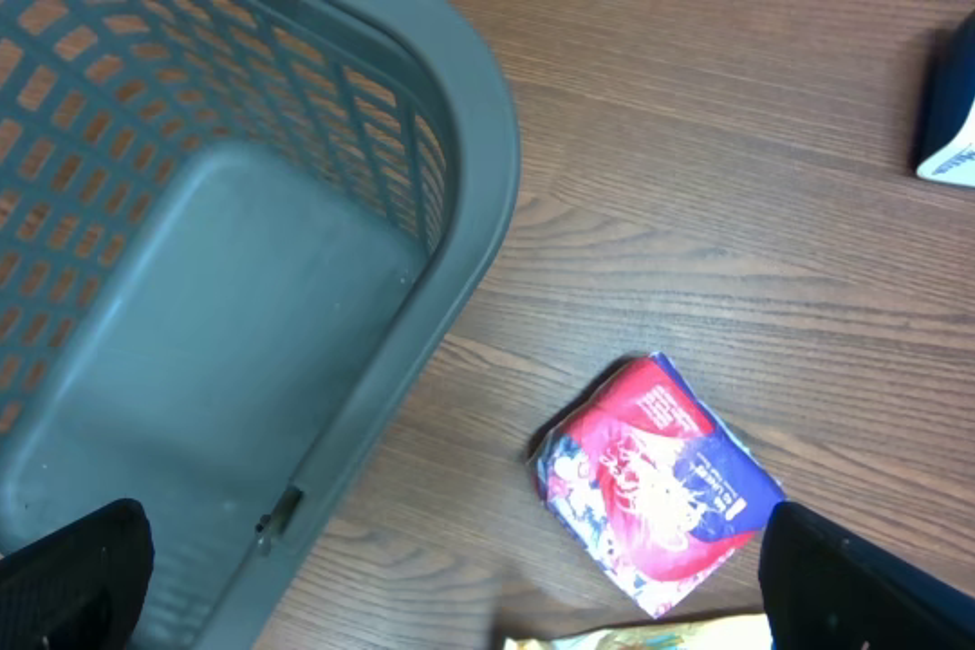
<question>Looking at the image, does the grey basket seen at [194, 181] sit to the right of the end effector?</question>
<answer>Nope</answer>
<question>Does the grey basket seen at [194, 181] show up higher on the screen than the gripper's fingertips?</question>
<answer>Yep.</answer>
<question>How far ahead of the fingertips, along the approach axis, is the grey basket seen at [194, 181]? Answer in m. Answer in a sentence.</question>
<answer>Projected onto the approach axis, the distance from the fingertips to the grey basket seen at [194, 181] comes to 0.388 m.</answer>
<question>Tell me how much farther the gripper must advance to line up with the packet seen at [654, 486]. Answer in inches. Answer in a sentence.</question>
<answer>Along the tool axis, the packet seen at [654, 486] sits beyond the tool tip by 8.8 in.</answer>
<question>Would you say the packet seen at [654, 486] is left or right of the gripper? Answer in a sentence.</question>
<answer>From the hand's current position, the packet seen at [654, 486] is to the right.</answer>
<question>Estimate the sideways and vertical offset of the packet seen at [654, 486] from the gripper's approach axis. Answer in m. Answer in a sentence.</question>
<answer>To center the packet seen at [654, 486] on the tool axis, the gripper moves 0.134 m right and 0.186 m down.</answer>
